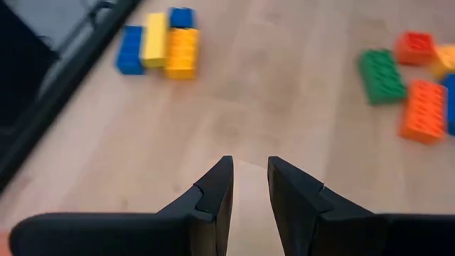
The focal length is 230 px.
To land on the small orange block near (422, 129), should the green block near (381, 77) move up or down on screen?
=> Down.
Holding the gripper in place, does the small orange block near (422, 129) have to shift left to align with it horizontally? True or false?
=> True.
gripper left of the yellow block near (153, 41)? True or false?
=> False.
I need the image direction: is the small orange block near (422, 129) up or down from the yellow block near (153, 41) in this shot?
=> Down.
Which way should the gripper move sideways to line up with the green block near (381, 77), left or right?
=> Right.
